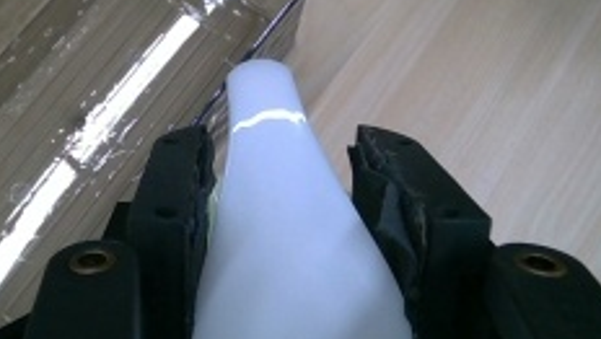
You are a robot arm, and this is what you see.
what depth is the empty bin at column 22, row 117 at around 0.327 meters
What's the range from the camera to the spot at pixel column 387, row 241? around 0.092 meters
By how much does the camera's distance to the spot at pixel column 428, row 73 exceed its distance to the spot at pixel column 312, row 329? around 0.288 meters
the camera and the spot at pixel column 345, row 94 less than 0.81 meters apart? yes
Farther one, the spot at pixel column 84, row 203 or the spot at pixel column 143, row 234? the spot at pixel column 84, row 203
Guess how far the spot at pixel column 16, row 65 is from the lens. around 0.333 meters
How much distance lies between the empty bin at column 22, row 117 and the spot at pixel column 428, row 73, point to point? around 0.256 meters
